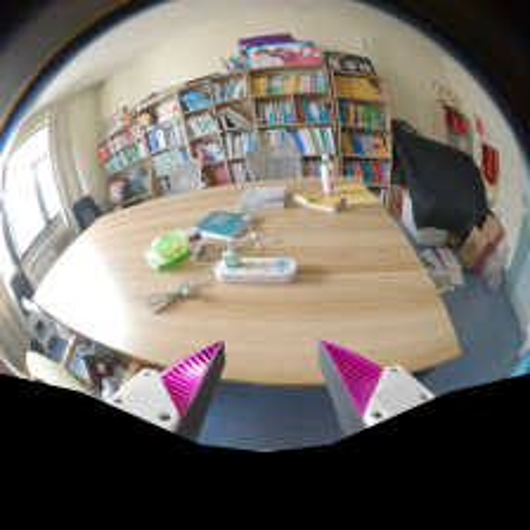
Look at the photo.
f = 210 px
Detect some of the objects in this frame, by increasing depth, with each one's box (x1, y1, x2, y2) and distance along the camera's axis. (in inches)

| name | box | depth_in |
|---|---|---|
| coiled grey cable | [147, 270, 211, 315] | 21.7 |
| white power strip | [213, 258, 296, 284] | 21.9 |
| green plastic container | [144, 230, 189, 270] | 27.0 |
| teal book | [196, 211, 256, 239] | 33.3 |
| white bottle | [322, 154, 336, 194] | 33.8 |
| open yellow book | [293, 192, 343, 213] | 35.3 |
| open yellow book | [336, 185, 381, 206] | 35.8 |
| grey chair | [246, 144, 303, 180] | 63.8 |
| wooden bookshelf | [137, 64, 393, 206] | 65.5 |
| wooden bookshelf | [97, 118, 159, 208] | 79.0 |
| grey chair | [166, 159, 203, 194] | 81.9 |

